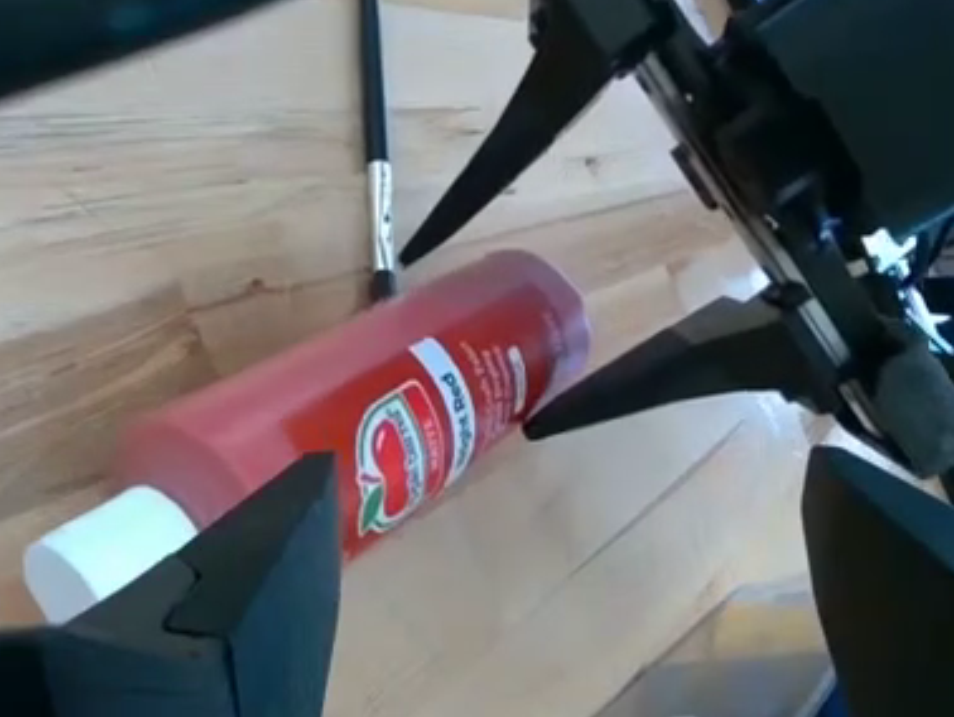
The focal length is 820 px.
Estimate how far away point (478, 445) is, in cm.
21.3
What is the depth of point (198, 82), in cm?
23.7
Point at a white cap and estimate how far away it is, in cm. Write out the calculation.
Position in the image: (112, 541)
Endpoints: (30, 593), (175, 506)
Span in pixels = √((175 - 30)² + (593 - 506)²) = 169 px
Real span ≈ 3.1 cm
Distance from the camera = focal length · real span / span in pixels = 820 · 3.1 / 169 = 15.0 cm
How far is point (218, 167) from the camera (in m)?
0.233
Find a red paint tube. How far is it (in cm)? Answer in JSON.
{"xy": [410, 387], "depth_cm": 19.3}
